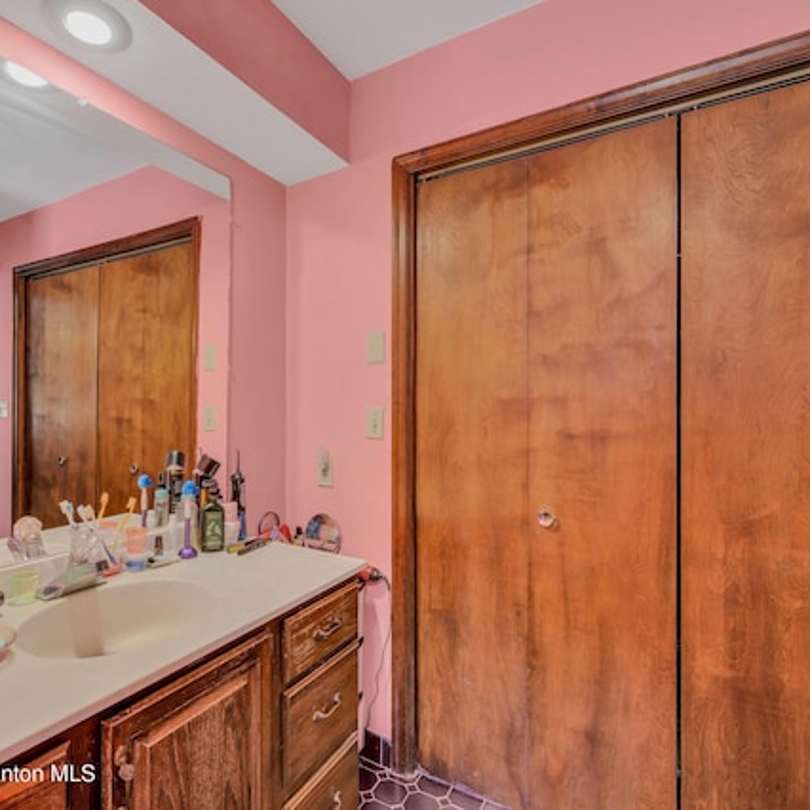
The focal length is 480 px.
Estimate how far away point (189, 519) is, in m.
1.485
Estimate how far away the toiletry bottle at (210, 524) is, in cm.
150.3
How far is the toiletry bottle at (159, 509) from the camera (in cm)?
147.7
